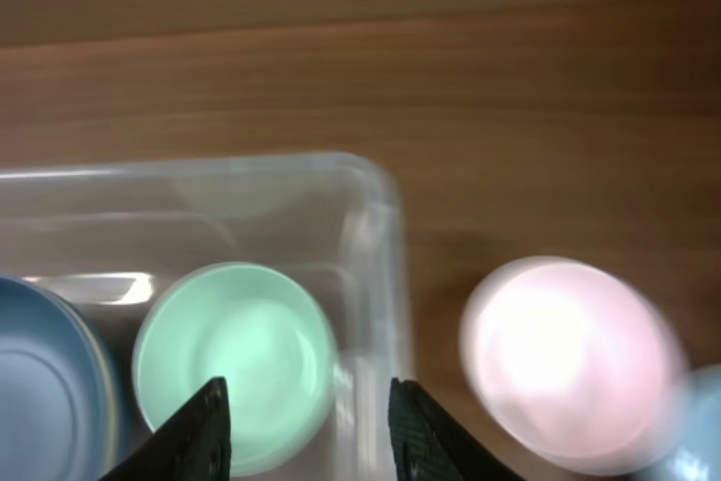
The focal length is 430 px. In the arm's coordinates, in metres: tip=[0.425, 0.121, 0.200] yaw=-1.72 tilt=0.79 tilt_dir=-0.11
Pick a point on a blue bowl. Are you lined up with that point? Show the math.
Blue bowl: pixel (8, 389)
Going straight down, the gripper lands at: (333, 402)
Error right in the picture ~ -0.212 m
Error up in the picture ~ 0.006 m
Picture right, in the arm's axes = (cos(yaw), sin(yaw)) = (cos(-1.72), sin(-1.72)) = (-0.149, -0.989)
Picture up, in the arm's axes = (-sin(yaw), cos(yaw)) = (0.989, -0.149)
Move = error right * picture right + error up * picture up = -0.212 * (-0.149, -0.989) + 0.006 * (0.989, -0.149) = (0.038, 0.209) m
Goal = tip + move = (0.425, 0.121) + (0.038, 0.209) = (0.463, 0.330) m
Distance to move = sqrt(0.038**2 + 0.209**2) = 0.212 m
Lined up (within 0.02 m)? 0.212 >= 0.02, so no
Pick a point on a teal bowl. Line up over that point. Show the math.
Teal bowl: pixel (236, 326)
Going straight down, the gripper lands at: (333, 402)
Error right in the picture ~ -0.063 m
Error up in the picture ~ 0.046 m
Picture right, in the arm's axes = (cos(yaw), sin(yaw)) = (cos(-1.72), sin(-1.72)) = (-0.149, -0.989)
Picture up, in the arm's axes = (-sin(yaw), cos(yaw)) = (0.989, -0.149)
Move = error right * picture right + error up * picture up = -0.063 * (-0.149, -0.989) + 0.046 * (0.989, -0.149) = (0.055, 0.055) m
Goal = tip + move = (0.425, 0.121) + (0.055, 0.055) = (0.480, 0.176) m
Distance to move = sqrt(0.055**2 + 0.055**2) = 0.078 m
Already lined up (within 0.02 m)? 0.078 >= 0.02, so no
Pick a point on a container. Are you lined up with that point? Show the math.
Container: pixel (103, 231)
Going straight down, the gripper lands at: (333, 402)
Error right in the picture ~ -0.143 m
Error up in the picture ~ 0.099 m
Picture right, in the arm's axes = (cos(yaw), sin(yaw)) = (cos(-1.72), sin(-1.72)) = (-0.149, -0.989)
Picture up, in the arm's axes = (-sin(yaw), cos(yaw)) = (0.989, -0.149)
Move = error right * picture right + error up * picture up = -0.143 * (-0.149, -0.989) + 0.099 * (0.989, -0.149) = (0.119, 0.127) m
Goal = tip + move = (0.425, 0.121) + (0.119, 0.127) = (0.544, 0.248) m
Distance to move = sqrt(0.119**2 + 0.127**2) = 0.174 m
Lined up (within 0.02 m)? 0.174 >= 0.02, so no
